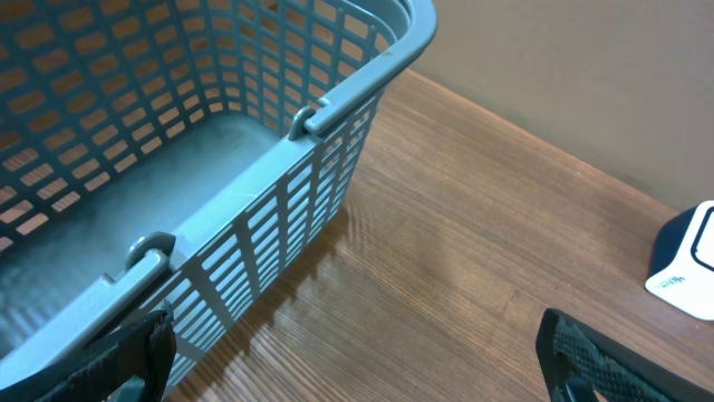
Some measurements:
further back: the spot at (466,162) or the spot at (40,91): The spot at (466,162).
further back: the spot at (92,324) or the spot at (46,51): The spot at (46,51).
further back: the spot at (592,372) or the spot at (548,61): The spot at (548,61).
the spot at (112,127) distance from viewpoint: 15.7 inches.
measured distance the spot at (40,91) to the spot at (466,162): 20.3 inches.
range the spot at (548,61) to the spot at (592,372): 22.8 inches.
